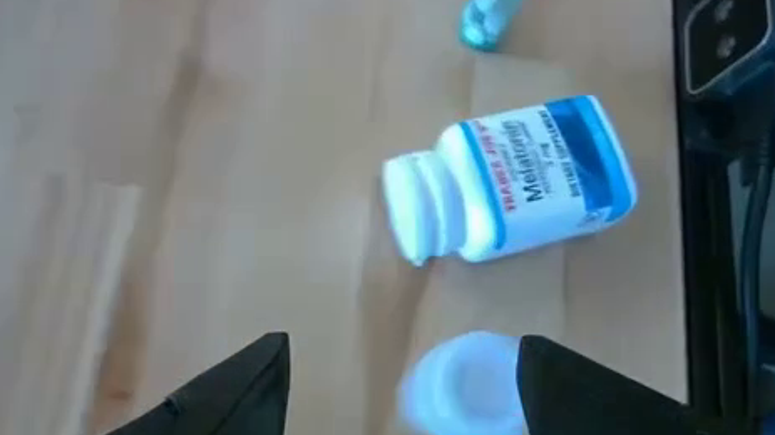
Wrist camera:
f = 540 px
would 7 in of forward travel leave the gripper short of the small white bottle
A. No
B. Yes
A.
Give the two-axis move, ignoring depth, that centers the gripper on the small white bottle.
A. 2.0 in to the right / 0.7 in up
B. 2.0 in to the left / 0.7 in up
A.
